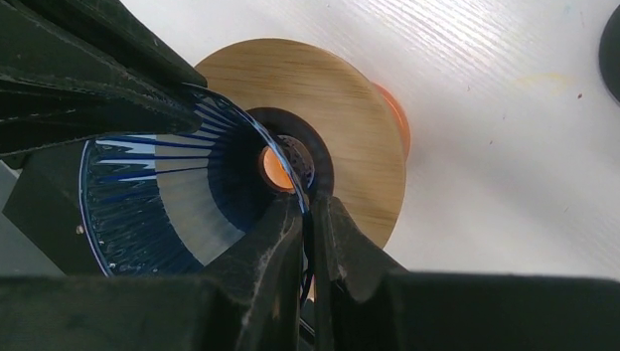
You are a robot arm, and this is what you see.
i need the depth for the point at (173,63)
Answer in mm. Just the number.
131
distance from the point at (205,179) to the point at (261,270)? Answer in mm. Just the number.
115
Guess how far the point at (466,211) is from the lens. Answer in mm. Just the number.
309
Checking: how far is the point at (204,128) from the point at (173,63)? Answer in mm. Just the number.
51
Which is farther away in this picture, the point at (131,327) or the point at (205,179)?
point at (205,179)
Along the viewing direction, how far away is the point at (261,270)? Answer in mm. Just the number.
83
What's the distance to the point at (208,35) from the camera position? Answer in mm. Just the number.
341
